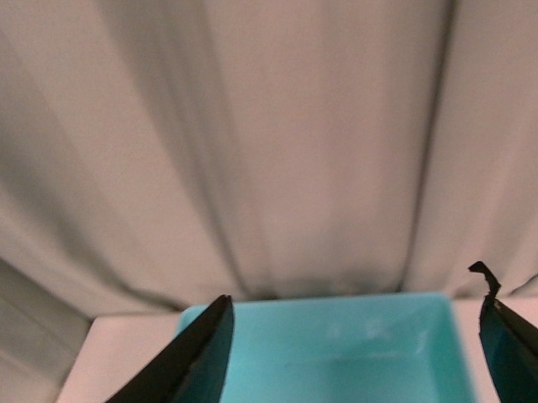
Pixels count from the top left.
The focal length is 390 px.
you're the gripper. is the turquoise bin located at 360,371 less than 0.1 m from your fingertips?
no
